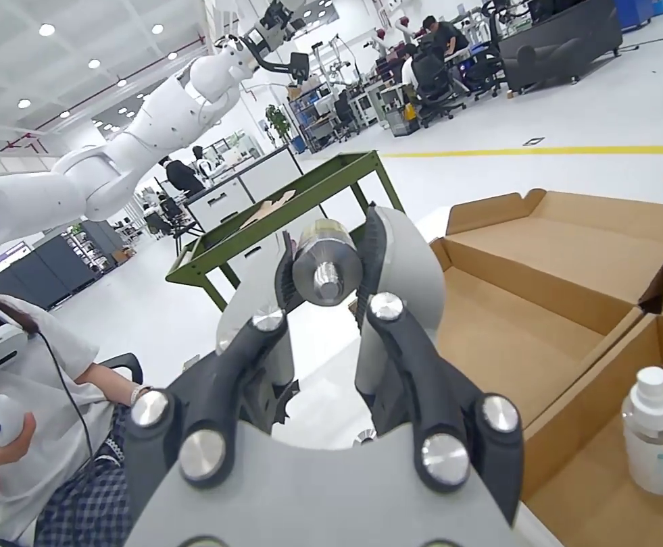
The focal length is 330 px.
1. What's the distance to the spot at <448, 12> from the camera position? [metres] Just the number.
4.91
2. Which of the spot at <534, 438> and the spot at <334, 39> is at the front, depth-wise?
spot at <534, 438>
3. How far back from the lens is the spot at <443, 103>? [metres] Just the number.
4.28
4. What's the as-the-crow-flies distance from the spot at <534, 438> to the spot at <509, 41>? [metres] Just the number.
4.02
